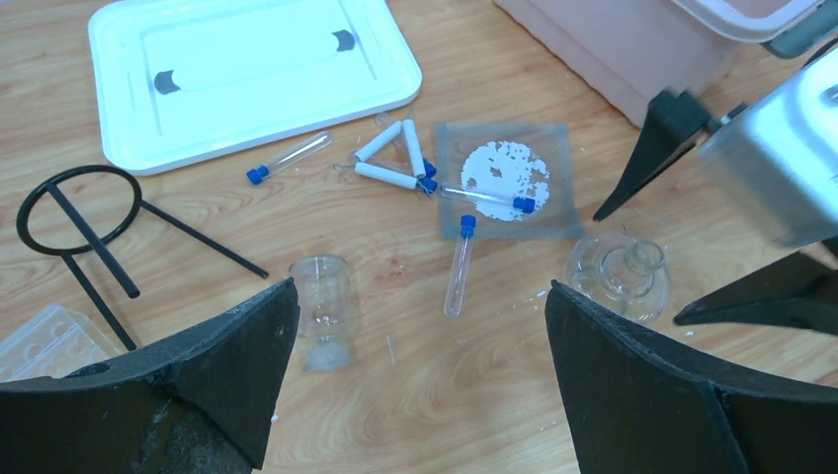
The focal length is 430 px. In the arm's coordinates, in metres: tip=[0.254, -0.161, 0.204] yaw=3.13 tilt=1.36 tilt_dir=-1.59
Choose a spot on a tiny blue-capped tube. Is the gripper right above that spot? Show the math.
Tiny blue-capped tube: pixel (455, 295)
Spot straight below the gripper: (409, 379)
Error right in the picture ≈ 0.035 m
Error up in the picture ≈ 0.065 m
Picture right, in the arm's axes = (cos(yaw), sin(yaw)) = (cos(3.13), sin(3.13)) = (-1.000, 0.012)
Picture up, in the arm's axes = (-sin(yaw), cos(yaw)) = (-0.012, -1.000)
Move = error right * picture right + error up * picture up = 0.035 * (-1.000, 0.012) + 0.065 * (-0.012, -1.000) = (-0.036, -0.065) m
New position = tip + move = (0.254, -0.161) + (-0.036, -0.065) = (0.218, -0.226) m
Length of the move = sqrt((-0.036)^2 + (-0.065)^2) = 0.074 m
Lined up (within 0.02 m)? 0.074 >= 0.02, so no
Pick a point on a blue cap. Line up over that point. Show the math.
Blue cap: pixel (522, 202)
Spot straight below the gripper: (409, 379)
Error right in the picture ≈ 0.094 m
Error up in the picture ≈ 0.148 m
Picture right, in the arm's axes = (cos(yaw), sin(yaw)) = (cos(3.13), sin(3.13)) = (-1.000, 0.012)
Picture up, in the arm's axes = (-sin(yaw), cos(yaw)) = (-0.012, -1.000)
Move = error right * picture right + error up * picture up = 0.094 * (-1.000, 0.012) + 0.148 * (-0.012, -1.000) = (-0.096, -0.147) m
New position = tip + move = (0.254, -0.161) + (-0.096, -0.147) = (0.158, -0.308) m
Length of the move = sqrt((-0.096)^2 + (-0.147)^2) = 0.176 m
Lined up before the move (within 0.02 m)? 0.176 >= 0.02, so no
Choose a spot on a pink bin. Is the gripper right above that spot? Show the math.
Pink bin: pixel (641, 46)
Spot straight below the gripper: (409, 379)
Error right in the picture ≈ 0.190 m
Error up in the picture ≈ 0.263 m
Picture right, in the arm's axes = (cos(yaw), sin(yaw)) = (cos(3.13), sin(3.13)) = (-1.000, 0.012)
Picture up, in the arm's axes = (-sin(yaw), cos(yaw)) = (-0.012, -1.000)
Move = error right * picture right + error up * picture up = 0.190 * (-1.000, 0.012) + 0.263 * (-0.012, -1.000) = (-0.193, -0.261) m
New position = tip + move = (0.254, -0.161) + (-0.193, -0.261) = (0.061, -0.422) m
Length of the move = sqrt((-0.193)^2 + (-0.261)^2) = 0.325 m
Lined up (within 0.02 m)? 0.325 >= 0.02, so no
